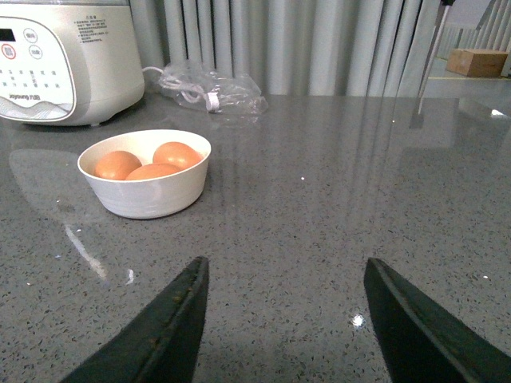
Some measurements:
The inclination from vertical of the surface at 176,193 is 15°.
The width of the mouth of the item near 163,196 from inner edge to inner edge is 11.2cm.
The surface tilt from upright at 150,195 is 16°.
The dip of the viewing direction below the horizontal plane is 30°.
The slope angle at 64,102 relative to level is 90°.
